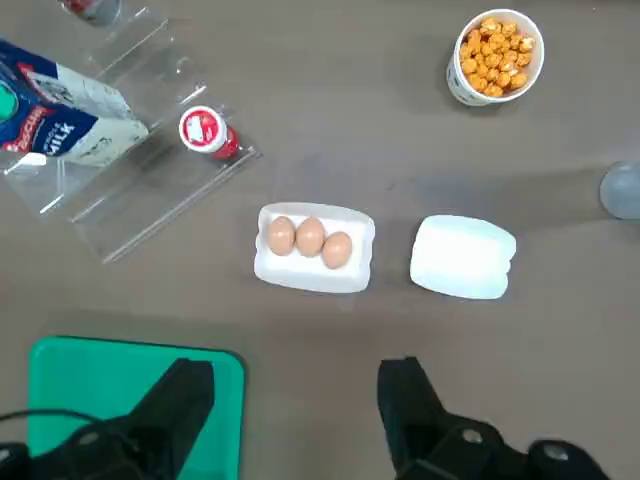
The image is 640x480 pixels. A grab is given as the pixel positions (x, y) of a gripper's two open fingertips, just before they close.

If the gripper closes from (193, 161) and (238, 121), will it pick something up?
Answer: Yes

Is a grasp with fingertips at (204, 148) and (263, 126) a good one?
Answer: No

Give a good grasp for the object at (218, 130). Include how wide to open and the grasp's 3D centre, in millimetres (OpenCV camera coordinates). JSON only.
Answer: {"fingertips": [[194, 158], [223, 108]], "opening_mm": 75, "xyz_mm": [-148, -143, 500]}

